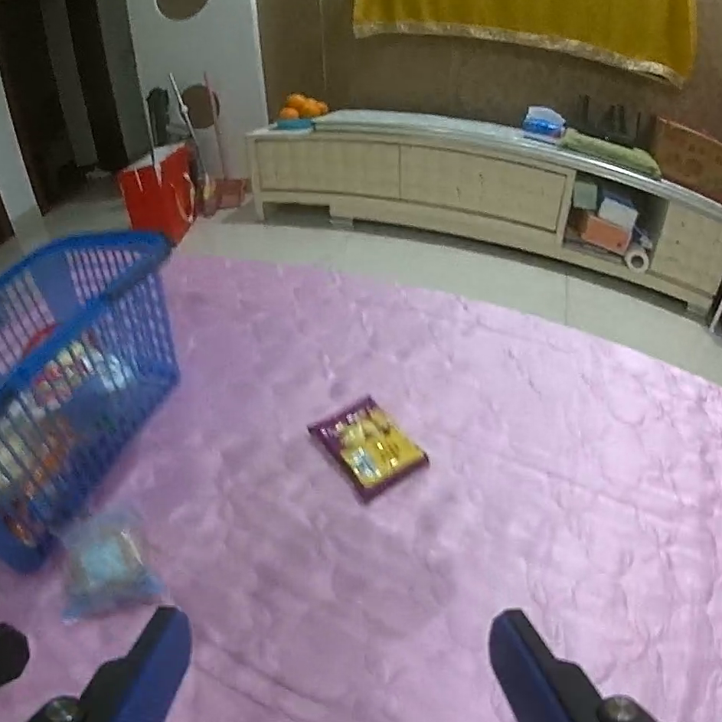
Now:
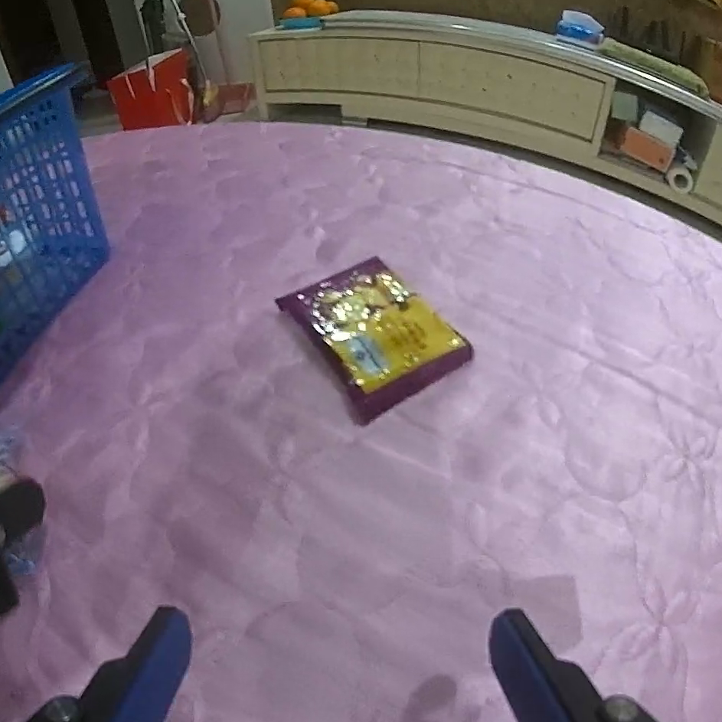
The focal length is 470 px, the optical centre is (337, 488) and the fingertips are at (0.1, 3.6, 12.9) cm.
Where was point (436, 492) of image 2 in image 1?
[408, 543]
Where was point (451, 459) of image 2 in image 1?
[416, 524]
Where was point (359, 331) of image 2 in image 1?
[360, 449]
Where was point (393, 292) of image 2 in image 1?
[380, 422]
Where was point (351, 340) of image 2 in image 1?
[356, 455]
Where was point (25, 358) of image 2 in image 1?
[127, 451]
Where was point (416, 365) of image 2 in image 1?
[394, 468]
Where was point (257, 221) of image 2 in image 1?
[286, 362]
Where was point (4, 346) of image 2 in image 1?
[116, 444]
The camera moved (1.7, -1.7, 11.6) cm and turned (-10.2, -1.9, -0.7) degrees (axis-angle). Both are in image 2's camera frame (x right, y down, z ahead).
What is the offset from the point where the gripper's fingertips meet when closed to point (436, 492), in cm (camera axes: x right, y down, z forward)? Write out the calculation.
Same point in image 1: (408, 543)
Lens distortion: small
Without the rotation = (408, 543) rotated by (10.2, 1.9, 0.7) degrees = (423, 460)
Disparity in y = 460 - 492 = -32 px
Pixels from centre = 460 - 488 = -28 px
Depth = (focal length × move down - pixels from centre × move ahead) / disparity = (470 × (-1.7) - (-28) × 11.6) / (-32) = (-799 - (-324.8)) / (-32) = -474.2 / (-32) = 14.8 cm
Right of the camera = (x - centre x) × depth / focal length = (436 - 337) × 14.8 / 470 = 3.1 cm
Down from the camera = (y - centre y) × depth / focal length = (492 - 488) × 14.8 / 470 = 0.1 cm
Offset = (right, down, depth) - fingertips = (3.1, 0.1, 14.8) - (0.1, 3.6, 12.9) = (3.0, -3.5, 1.9) cm
Between the fingers? no
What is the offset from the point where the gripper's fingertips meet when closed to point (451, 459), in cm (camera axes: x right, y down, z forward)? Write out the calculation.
Same point in image 1: (416, 524)
Lens distortion: small
Without the rotation = (416, 524) rotated by (10.2, 1.9, 0.7) degrees = (432, 441)
Disparity in x = 432 - 451 = -19 px
Pixels from centre = 432 - 337 = 95 px
Depth = (focal length × move right - pixels from centre × move ahead) / disparity = (470 × 1.7 - 95 × 11.6) / (-19) = (799 - 1102) / (-19) = -303 / (-19) = 15.9 cm
Right of the camera = (x - centre x) × depth / focal length = (451 - 337) × 15.9 / 470 = 3.9 cm
Down from the camera = (y - centre y) × depth / focal length = (459 - 488) × 15.9 / 470 = -1.0 cm
Offset = (right, down, depth) - fingertips = (3.9, -1.0, 15.9) - (0.1, 3.6, 12.9) = (3.8, -4.6, 3.0) cm
Between the fingers? no
